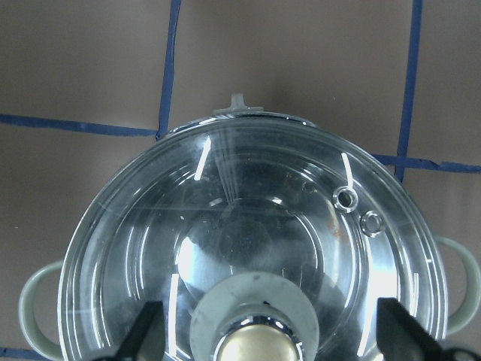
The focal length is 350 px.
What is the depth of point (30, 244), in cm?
34.6
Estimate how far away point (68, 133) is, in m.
0.343
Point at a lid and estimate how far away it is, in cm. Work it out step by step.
Pixel: (243, 192)
Opposite edges: (74, 235), (431, 235)
Span in pixels = 431 − 74 = 357 px
Real span ≈ 21.4 cm
Depth = focal length × real span ÷ span in pixels = 350 × 21.4 ÷ 357 = 21.0 cm
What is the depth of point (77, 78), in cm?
34.1
